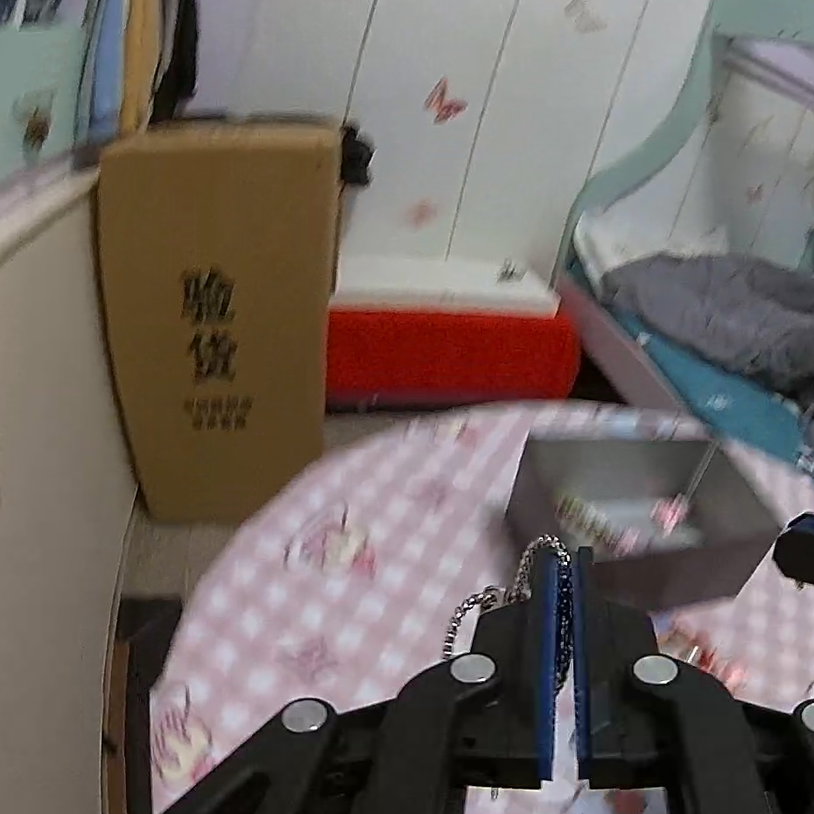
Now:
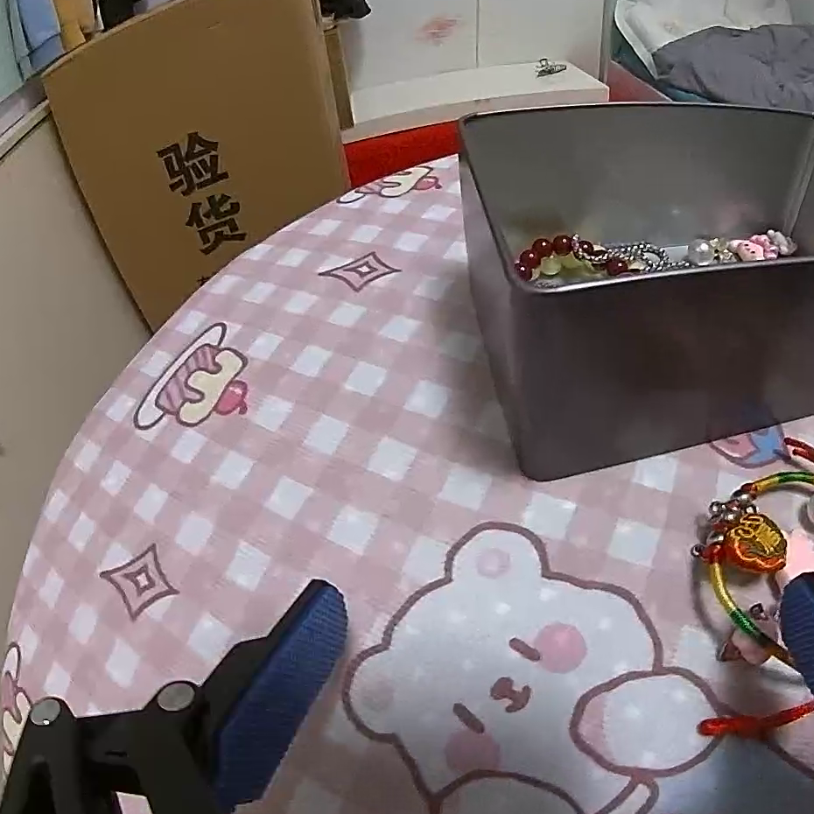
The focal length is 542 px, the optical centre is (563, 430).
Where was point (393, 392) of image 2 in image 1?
[468, 576]
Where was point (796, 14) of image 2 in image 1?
[733, 243]
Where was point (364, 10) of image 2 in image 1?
[366, 181]
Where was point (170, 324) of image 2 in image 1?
[297, 493]
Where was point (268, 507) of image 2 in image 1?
[400, 633]
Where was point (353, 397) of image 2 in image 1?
[444, 575]
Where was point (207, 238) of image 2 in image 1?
[200, 368]
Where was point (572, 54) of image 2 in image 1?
[531, 257]
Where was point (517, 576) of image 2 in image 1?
hidden
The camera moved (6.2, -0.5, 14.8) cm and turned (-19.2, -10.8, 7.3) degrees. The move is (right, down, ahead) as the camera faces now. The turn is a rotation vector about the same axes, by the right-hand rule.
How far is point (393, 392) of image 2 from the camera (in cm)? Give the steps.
Match in image 1: (468, 576)
Lens distortion: small
With the camera's turn undone = (468, 576) rotated by (19.2, 10.8, -7.3) degrees = (580, 394)
Parallax in x = 580 - 393 = 187 px
Pixels from centre = 580 - 563 = 17 px
Depth = (focal length * move right - pixels from centre * move ahead) / parallax = (542 * 6.2 - 17 * 14.8) / 187 = (3360.4 - 251.6) / 187 = 3108.8 / 187 = 16.6 cm
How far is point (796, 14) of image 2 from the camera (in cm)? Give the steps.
Match in image 1: (733, 243)
Lens distortion: too large to triangulate
Depth: about 129.4 cm
